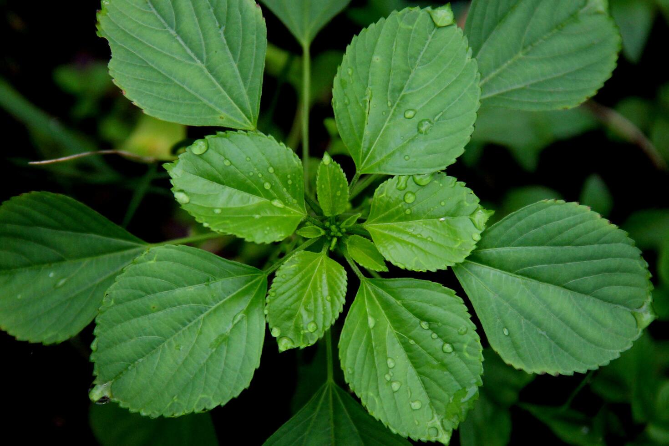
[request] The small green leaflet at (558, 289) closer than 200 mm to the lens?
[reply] yes
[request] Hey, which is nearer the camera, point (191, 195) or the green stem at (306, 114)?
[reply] point (191, 195)
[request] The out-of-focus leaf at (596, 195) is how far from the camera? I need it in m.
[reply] about 0.176 m
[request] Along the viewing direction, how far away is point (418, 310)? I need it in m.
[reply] about 0.111 m
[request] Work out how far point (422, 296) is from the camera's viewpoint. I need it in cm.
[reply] about 11.2 cm
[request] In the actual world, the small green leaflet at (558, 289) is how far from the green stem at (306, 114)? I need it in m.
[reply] about 0.070 m
